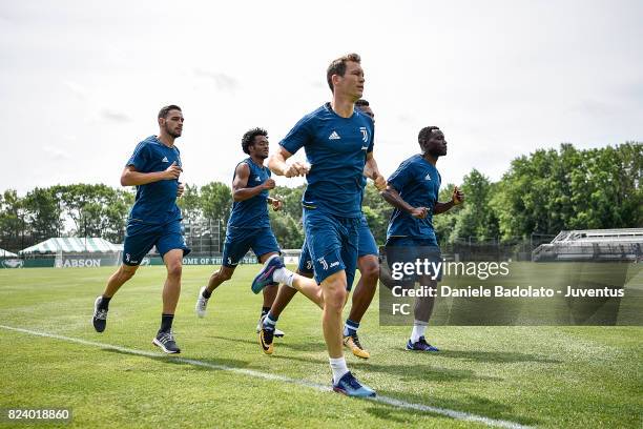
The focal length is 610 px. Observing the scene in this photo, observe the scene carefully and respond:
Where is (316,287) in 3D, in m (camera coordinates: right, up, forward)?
(-0.04, -0.68, 5.67)

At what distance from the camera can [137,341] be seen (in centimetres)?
791

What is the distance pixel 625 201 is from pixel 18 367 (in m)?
82.9

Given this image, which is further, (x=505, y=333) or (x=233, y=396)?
(x=505, y=333)

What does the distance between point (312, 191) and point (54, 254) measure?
79.3 metres

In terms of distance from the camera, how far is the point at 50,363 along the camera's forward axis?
6094mm

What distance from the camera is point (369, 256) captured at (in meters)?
7.23

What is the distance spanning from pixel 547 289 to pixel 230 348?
11.0m

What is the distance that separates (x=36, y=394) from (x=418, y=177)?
16.1ft

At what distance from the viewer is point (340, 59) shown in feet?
17.5

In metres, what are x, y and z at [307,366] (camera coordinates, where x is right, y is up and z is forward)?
(-0.14, -1.51, 6.07)

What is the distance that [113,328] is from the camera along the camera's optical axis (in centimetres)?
929

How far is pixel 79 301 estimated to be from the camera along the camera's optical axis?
1506cm

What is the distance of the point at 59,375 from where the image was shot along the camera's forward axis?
5422mm

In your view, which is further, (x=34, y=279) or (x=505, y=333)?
(x=34, y=279)

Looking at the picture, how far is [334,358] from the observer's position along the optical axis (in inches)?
193

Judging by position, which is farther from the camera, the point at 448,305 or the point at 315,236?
the point at 448,305

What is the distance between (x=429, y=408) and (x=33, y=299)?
46.9 ft

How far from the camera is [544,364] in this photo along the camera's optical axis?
622 centimetres

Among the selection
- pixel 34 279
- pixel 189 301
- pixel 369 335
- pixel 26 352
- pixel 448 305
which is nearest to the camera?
pixel 26 352

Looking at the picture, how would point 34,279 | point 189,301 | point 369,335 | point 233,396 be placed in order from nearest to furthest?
point 233,396 → point 369,335 → point 189,301 → point 34,279

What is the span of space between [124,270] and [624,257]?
3974cm

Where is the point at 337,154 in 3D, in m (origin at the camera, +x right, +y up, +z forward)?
(0.14, 0.53, 5.32)
